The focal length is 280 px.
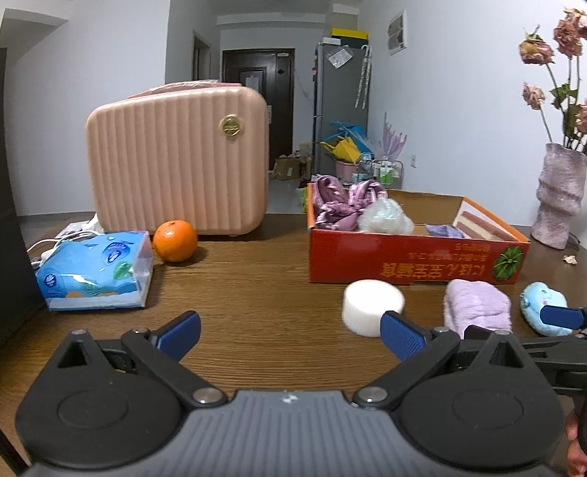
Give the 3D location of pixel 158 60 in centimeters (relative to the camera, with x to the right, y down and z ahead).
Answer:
(-125.5, -167.3, 203.8)

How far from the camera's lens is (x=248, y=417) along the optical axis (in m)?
0.051

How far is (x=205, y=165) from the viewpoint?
1.291ft

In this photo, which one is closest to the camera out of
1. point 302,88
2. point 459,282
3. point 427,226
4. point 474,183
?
point 459,282

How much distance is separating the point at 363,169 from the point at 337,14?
2.456 metres

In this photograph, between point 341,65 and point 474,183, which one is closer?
point 474,183

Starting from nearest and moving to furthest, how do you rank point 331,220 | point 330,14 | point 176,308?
point 176,308 < point 331,220 < point 330,14

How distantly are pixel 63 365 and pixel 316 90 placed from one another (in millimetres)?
3116

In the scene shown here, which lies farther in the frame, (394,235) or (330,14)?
(330,14)

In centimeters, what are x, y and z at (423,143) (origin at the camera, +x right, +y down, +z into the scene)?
(84.4, -62.2, 162.6)

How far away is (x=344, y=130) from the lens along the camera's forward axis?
8.402 feet

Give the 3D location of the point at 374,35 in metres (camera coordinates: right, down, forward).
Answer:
(0.835, -2.107, 2.283)

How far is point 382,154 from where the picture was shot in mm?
2386

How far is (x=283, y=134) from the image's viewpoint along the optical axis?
4.533m

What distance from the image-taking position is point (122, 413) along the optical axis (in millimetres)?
44

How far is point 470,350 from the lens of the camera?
80 millimetres

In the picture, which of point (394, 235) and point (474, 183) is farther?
point (474, 183)

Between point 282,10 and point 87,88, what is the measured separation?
3.039m

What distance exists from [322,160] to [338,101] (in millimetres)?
677

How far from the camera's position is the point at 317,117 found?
110.86 inches

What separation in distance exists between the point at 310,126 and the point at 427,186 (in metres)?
3.328

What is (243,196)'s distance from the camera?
0.417m

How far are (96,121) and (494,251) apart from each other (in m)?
0.623
